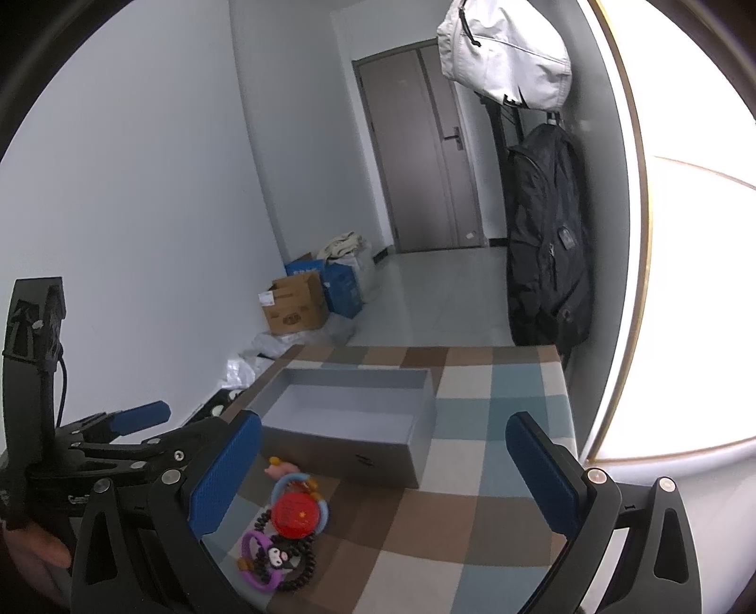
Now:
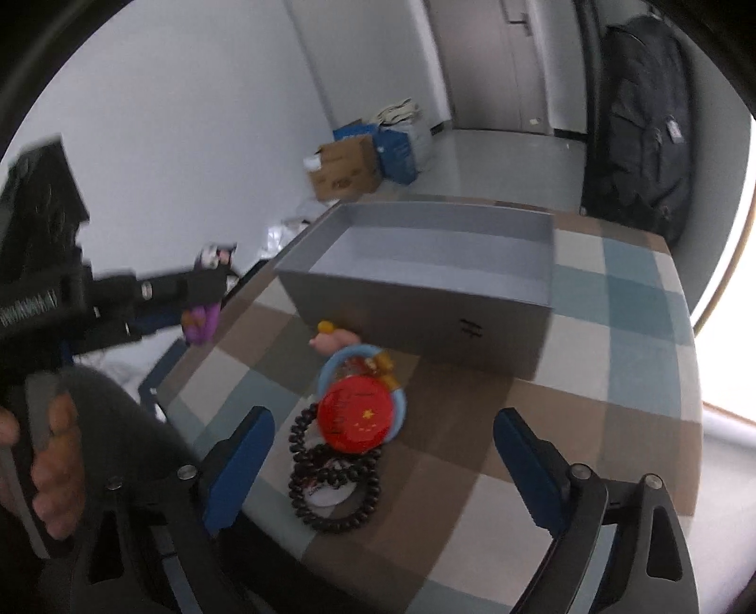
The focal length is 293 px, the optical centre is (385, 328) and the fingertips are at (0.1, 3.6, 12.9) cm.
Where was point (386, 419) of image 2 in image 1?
[313, 517]
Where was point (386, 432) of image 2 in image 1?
[314, 525]
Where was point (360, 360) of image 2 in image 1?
[297, 482]
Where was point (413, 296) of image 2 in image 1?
[325, 443]
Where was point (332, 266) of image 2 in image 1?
[277, 418]
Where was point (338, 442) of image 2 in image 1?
[284, 532]
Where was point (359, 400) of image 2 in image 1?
[296, 506]
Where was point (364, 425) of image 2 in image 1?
[300, 521]
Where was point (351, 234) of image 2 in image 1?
[291, 391]
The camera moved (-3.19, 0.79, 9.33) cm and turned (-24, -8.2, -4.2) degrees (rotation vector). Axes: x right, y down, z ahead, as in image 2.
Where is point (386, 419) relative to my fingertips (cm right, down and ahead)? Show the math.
Match in image 1: (313, 517)
Lens distortion: too large to triangulate
Depth by eye ≈ 13.9 cm
Right of the camera ≈ 0.1 cm
Down from the camera ≈ 4.5 cm
From the fingertips = (right, down, depth) − fingertips = (0.1, 4.5, 13.9) − (0.1, 3.6, 12.9) = (0.0, 0.9, 1.0) cm
Would the fingertips close on that exact spot? maybe
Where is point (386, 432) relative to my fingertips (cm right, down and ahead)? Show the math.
Match in image 1: (314, 525)
Lens distortion: too large to triangulate
Depth by eye ≈ 13.7 cm
Right of the camera ≈ 0.1 cm
Down from the camera ≈ 5.1 cm
From the fingertips = (right, down, depth) − fingertips = (0.1, 5.1, 13.7) − (0.1, 3.6, 12.9) = (0.0, 1.5, 0.8) cm
Would the fingertips close on that exact spot? maybe
